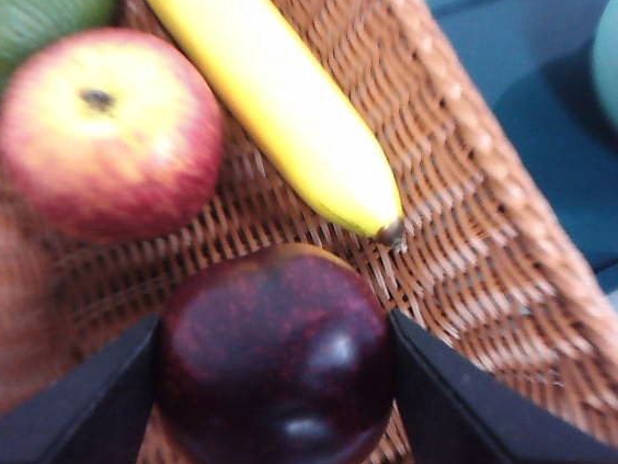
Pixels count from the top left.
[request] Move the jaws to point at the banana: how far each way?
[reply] About 0.1 inches to the left and 1.8 inches up.
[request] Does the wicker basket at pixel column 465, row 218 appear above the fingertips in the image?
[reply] Yes.
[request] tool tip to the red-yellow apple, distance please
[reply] Close to 2.9 inches.
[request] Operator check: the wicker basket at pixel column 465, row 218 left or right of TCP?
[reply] My answer: right.
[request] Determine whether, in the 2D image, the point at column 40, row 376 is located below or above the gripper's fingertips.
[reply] In the 2D image, the point at column 40, row 376 is below the gripper's fingertips.
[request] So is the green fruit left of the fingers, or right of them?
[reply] From what I can see, left.
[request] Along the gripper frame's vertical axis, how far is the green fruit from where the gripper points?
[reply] That's 3.0 inches up, gripper frame.
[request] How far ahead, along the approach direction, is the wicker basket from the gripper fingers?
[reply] 2.2 inches in the pointing direction.
